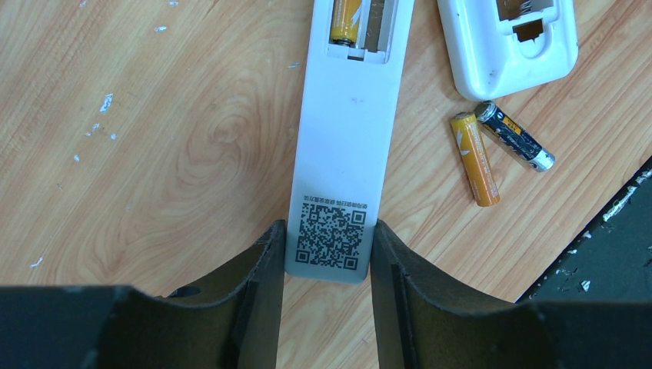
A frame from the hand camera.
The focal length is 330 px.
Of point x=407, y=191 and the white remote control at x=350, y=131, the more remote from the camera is point x=407, y=191.
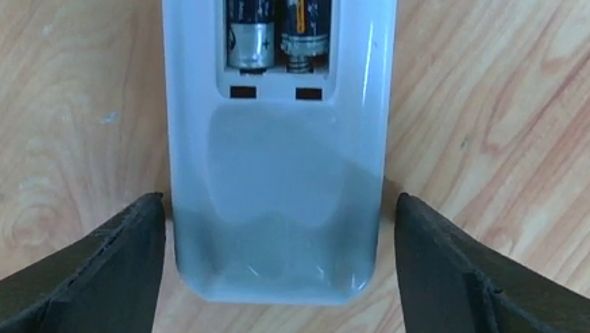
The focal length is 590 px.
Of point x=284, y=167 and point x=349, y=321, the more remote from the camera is point x=349, y=321.
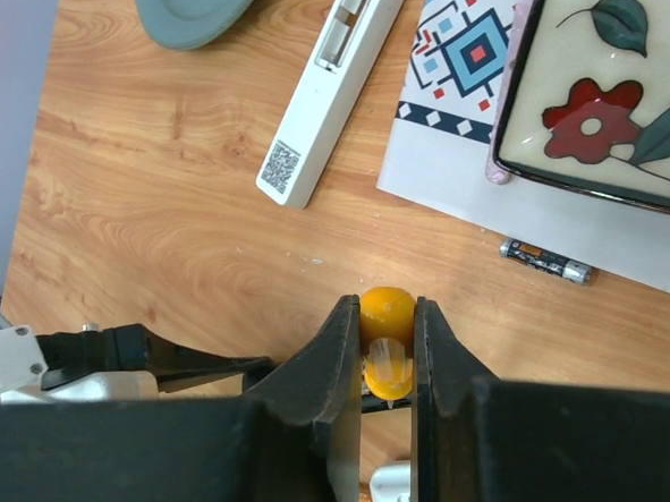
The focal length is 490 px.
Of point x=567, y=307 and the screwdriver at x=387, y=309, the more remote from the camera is point x=567, y=307.
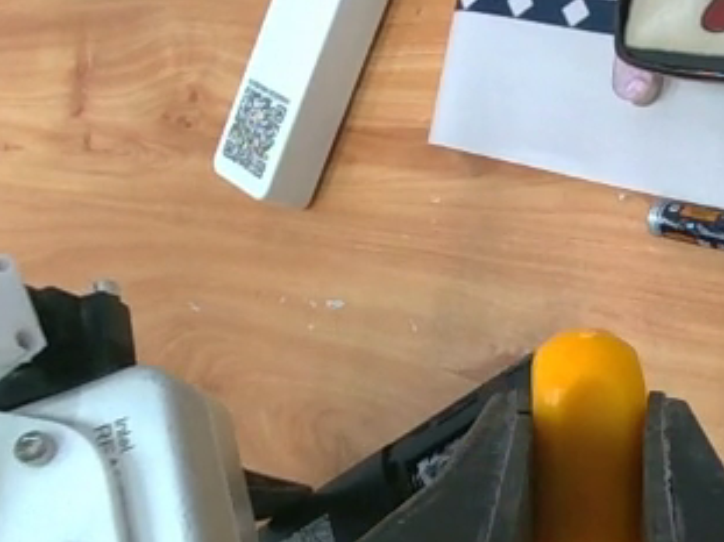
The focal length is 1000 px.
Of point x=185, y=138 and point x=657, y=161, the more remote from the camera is point x=185, y=138.
